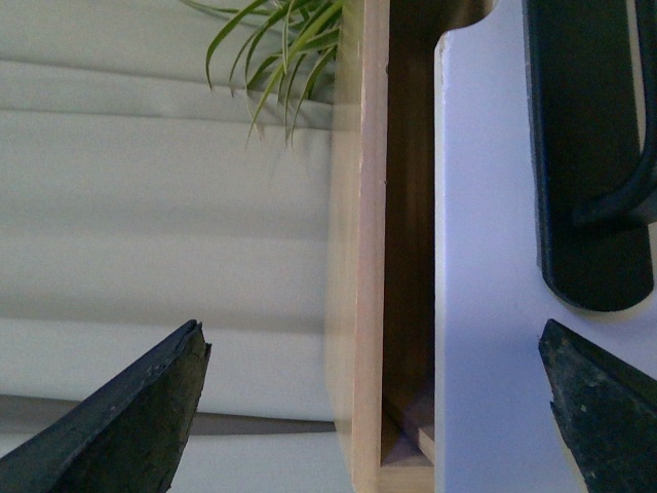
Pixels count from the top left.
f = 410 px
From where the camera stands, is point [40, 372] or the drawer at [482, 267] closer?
The drawer at [482, 267], by the look of it.
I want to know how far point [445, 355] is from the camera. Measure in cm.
That's 10.0 cm.
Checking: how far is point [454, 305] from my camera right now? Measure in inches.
4.0 in.
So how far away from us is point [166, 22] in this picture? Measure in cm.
46.6 cm from the camera.
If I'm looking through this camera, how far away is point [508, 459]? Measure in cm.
I'd estimate 9.7 cm.
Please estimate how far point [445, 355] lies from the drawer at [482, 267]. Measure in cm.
I get 2.4 cm.
